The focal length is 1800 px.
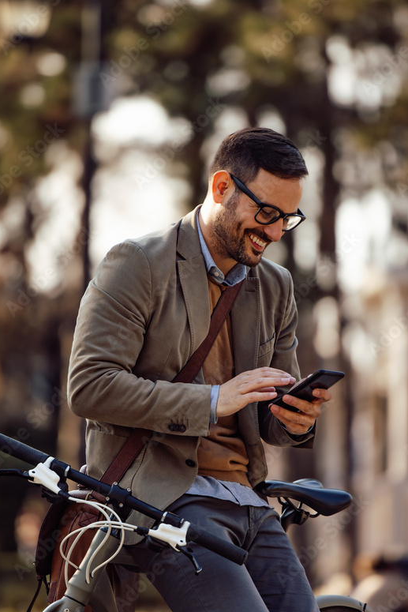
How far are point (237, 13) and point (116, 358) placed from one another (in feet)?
72.7

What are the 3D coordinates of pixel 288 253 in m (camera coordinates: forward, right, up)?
(29.71, 1.40, 0.86)

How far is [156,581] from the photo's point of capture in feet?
17.5

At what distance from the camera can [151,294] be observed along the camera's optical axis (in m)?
5.53

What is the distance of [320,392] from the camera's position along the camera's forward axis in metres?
5.45

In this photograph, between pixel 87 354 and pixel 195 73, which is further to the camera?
pixel 195 73

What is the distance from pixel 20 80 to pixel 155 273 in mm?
21823

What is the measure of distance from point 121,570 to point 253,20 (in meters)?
21.0

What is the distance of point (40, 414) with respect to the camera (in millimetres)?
28339

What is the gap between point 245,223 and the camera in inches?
221

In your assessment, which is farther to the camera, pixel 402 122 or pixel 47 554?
pixel 402 122

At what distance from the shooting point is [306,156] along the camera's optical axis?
3031 centimetres

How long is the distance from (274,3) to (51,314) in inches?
318

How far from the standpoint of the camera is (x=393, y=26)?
27.9 meters

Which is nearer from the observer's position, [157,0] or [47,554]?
[47,554]

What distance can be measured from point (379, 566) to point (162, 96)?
25.2 ft

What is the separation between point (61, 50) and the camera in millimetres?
27155

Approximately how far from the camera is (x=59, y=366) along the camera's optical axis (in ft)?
117

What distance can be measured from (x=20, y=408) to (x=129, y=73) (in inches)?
686

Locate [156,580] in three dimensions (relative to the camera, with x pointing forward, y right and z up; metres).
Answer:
(5.33, -0.14, -0.81)

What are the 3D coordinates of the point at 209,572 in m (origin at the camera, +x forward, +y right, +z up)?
(5.18, 0.02, -0.77)
